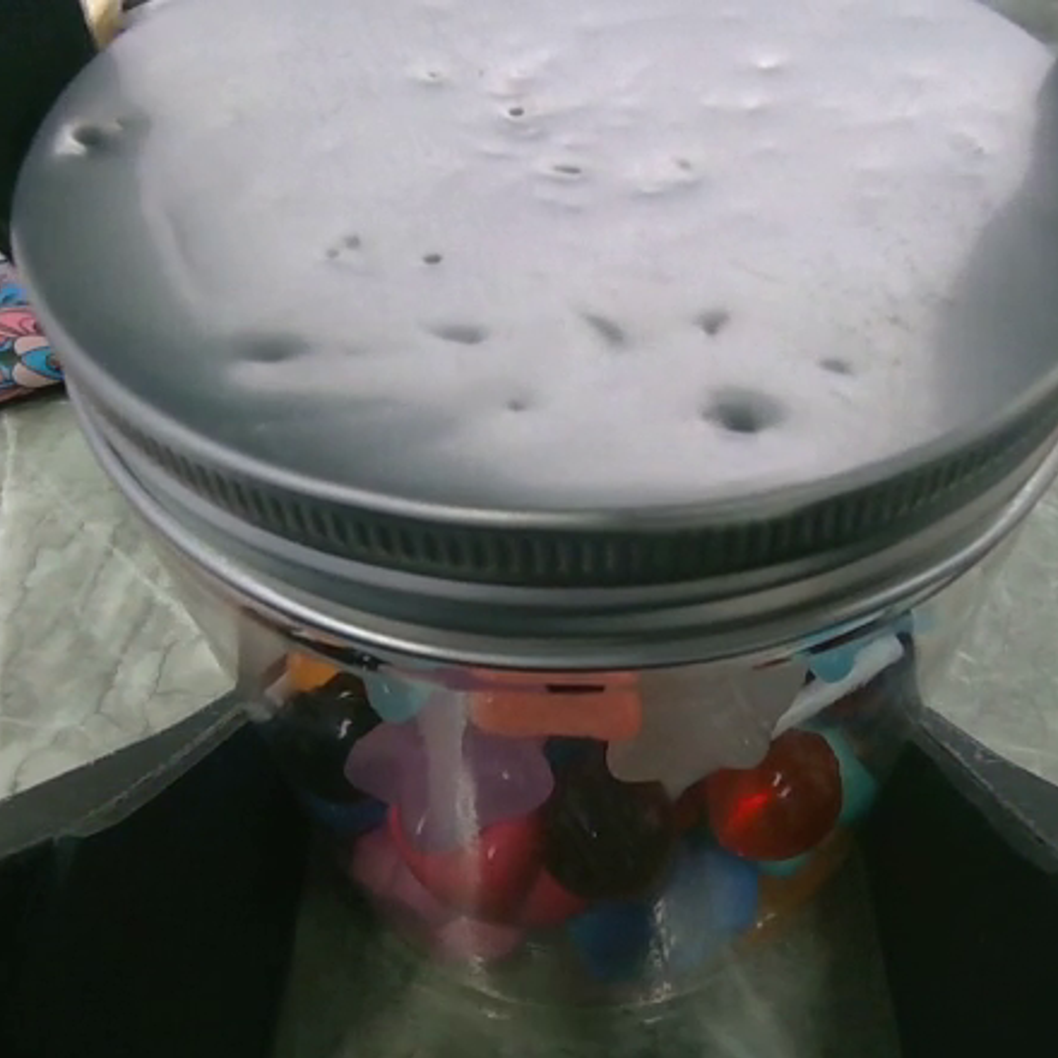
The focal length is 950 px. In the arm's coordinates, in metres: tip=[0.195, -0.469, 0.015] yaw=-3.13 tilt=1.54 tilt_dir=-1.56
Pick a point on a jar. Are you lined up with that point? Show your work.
Jar: pixel (580, 385)
Going straight down, the gripper lands at: (601, 694)
Gap right in the picture ≈ -0.002 m
Gap up in the picture ≈ -0.036 m (measured in the arm's xy plane; from this camera angle, the point appears above the landing spot)
Picture right, in the arm's axes = (cos(yaw), sin(yaw)) = (cos(-3.13), sin(-3.13)) = (-1.000, -0.012)
Picture up, in the arm's axes = (-sin(yaw), cos(yaw)) = (0.012, -1.000)
Move = gap right * picture right + gap up * picture up = -0.002 * (-1.000, -0.012) + (-0.036) * (0.012, -1.000) = (0.002, 0.036) m
Goal = tip + move = (0.195, -0.469) + (0.002, 0.036) = (0.197, -0.433) m
Distance to move = sqrt(0.002^2 + 0.036^2) = 0.036 m
Lined up (within 0.02 m)? 0.036 >= 0.02, so no
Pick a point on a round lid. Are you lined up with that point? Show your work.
Round lid: pixel (537, 294)
Going straight down, the gripper lands at: (601, 694)
Gap right in the picture ≈ -0.005 m
Gap up in the picture ≈ -0.028 m (measured in the arm's xy plane; from this camera angle, the point appears above the landing spot)
Picture right, in the arm's axes = (cos(yaw), sin(yaw)) = (cos(-3.13), sin(-3.13)) = (-1.000, -0.012)
Picture up, in the arm's axes = (-sin(yaw), cos(yaw)) = (0.012, -1.000)
Move = gap right * picture right + gap up * picture up = -0.005 * (-1.000, -0.012) + (-0.028) * (0.012, -1.000) = (0.005, 0.028) m
Goal = tip + move = (0.195, -0.469) + (0.005, 0.028) = (0.200, -0.441) m
Distance to move = sqrt(0.005^2 + 0.028^2) = 0.028 m
Lined up (within 0.02 m)? 0.028 >= 0.02, so no
